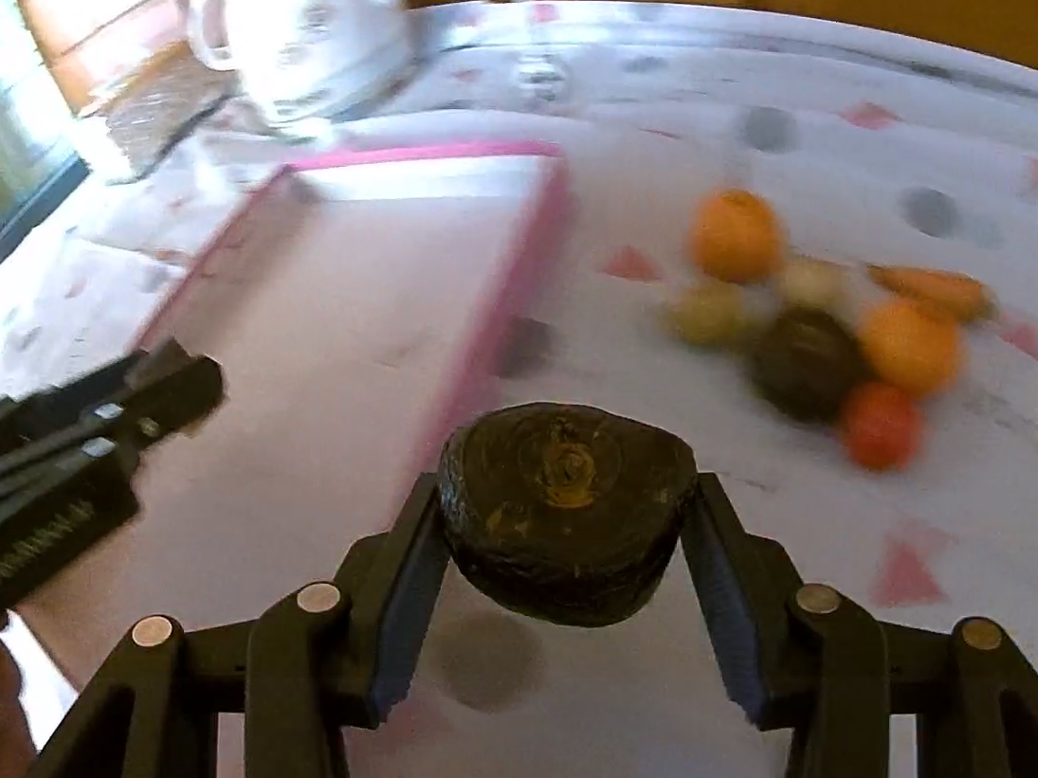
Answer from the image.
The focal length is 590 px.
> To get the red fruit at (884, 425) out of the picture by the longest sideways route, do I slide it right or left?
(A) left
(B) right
A
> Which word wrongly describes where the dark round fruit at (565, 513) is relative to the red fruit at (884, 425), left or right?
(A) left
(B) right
B
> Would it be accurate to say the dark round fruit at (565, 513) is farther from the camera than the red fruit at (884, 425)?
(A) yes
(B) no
B
